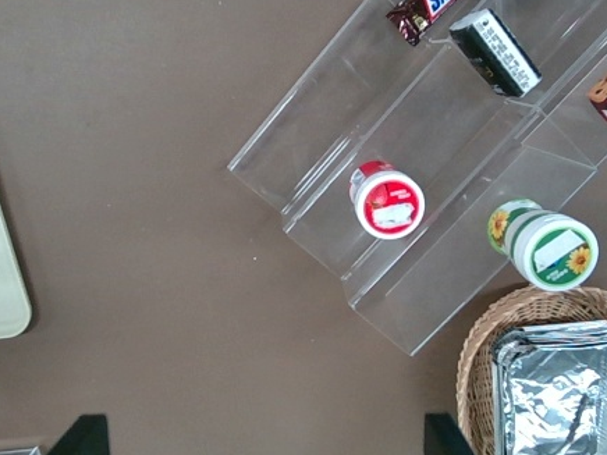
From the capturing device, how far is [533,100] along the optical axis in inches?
20.05

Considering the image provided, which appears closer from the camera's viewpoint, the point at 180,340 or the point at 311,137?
the point at 311,137

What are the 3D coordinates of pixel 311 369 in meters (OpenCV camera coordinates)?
(0.009, 0.173, 0.670)

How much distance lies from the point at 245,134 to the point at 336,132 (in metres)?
0.096

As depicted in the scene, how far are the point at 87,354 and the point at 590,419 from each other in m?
0.584

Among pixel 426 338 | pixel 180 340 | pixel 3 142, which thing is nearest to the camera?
pixel 426 338

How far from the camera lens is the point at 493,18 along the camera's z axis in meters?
0.404

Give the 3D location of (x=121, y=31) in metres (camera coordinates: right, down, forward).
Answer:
(-0.181, -0.196, 0.554)

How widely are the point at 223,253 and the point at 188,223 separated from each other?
0.052 metres

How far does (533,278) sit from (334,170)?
0.255 metres

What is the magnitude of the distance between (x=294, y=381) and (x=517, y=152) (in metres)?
0.368

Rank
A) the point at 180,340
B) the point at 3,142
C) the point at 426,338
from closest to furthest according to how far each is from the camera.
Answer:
the point at 426,338, the point at 3,142, the point at 180,340

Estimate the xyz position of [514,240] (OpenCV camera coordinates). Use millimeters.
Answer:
(158, 9, 413)

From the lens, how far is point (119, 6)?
1.797 ft

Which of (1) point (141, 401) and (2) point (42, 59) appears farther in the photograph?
(1) point (141, 401)

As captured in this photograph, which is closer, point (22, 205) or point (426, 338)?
point (426, 338)

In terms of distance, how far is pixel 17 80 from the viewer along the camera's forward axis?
56.4 centimetres

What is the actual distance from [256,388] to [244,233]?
0.200 metres

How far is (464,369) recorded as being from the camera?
627 millimetres

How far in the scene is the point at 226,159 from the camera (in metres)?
0.596

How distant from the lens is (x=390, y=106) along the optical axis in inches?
22.90

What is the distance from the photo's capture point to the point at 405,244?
56.7 centimetres

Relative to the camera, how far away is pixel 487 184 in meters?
0.563
